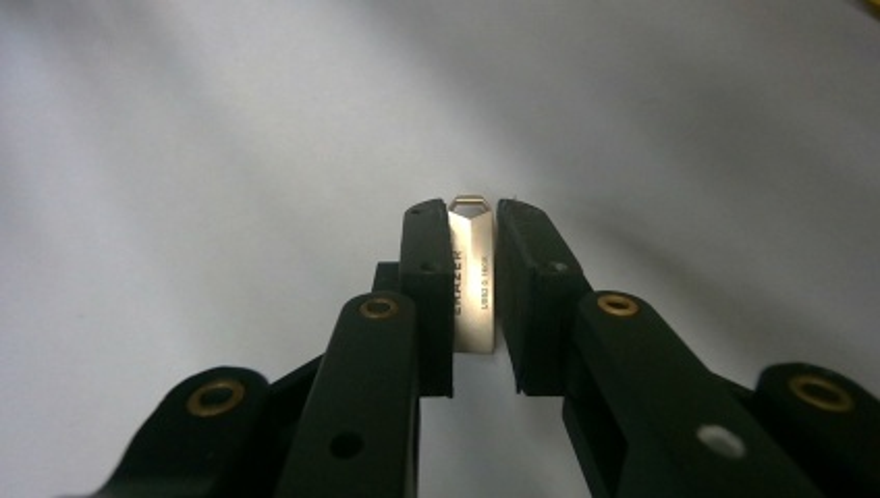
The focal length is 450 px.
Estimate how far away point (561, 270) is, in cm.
7.7
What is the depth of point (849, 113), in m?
0.095
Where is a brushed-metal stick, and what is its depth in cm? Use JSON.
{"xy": [476, 274], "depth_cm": 9.7}
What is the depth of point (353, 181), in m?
0.126
